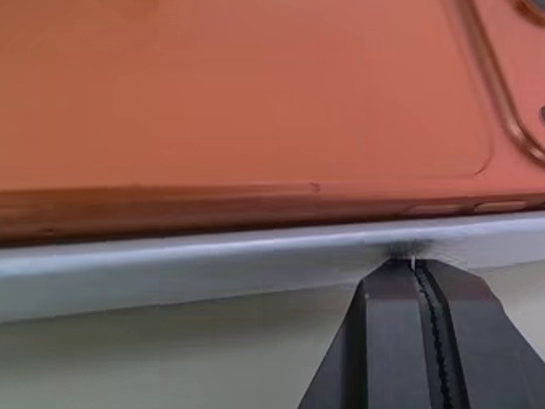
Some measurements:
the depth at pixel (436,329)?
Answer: About 7 centimeters.
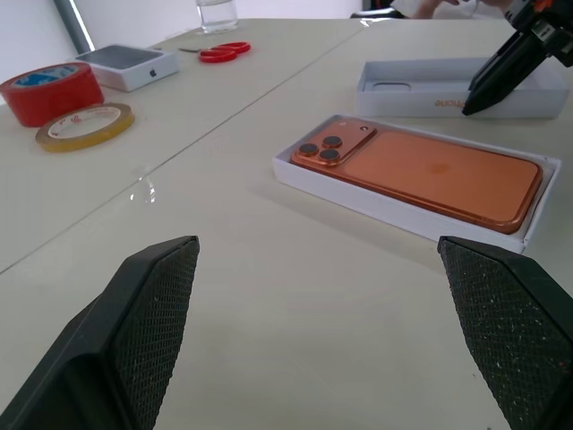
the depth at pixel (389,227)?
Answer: About 23 centimeters.
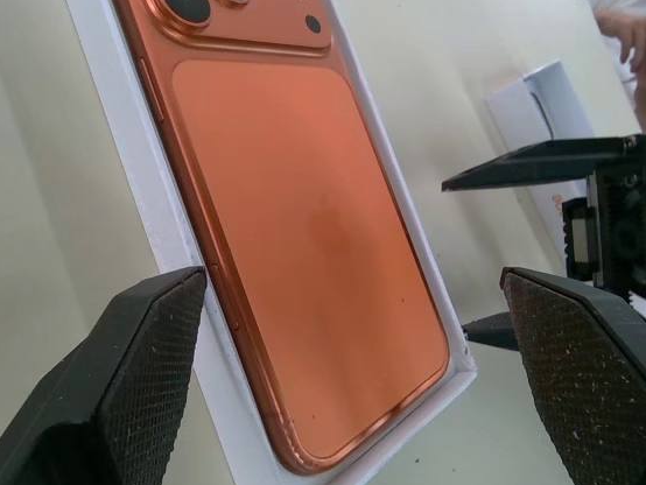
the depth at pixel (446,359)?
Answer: About 15 centimeters.
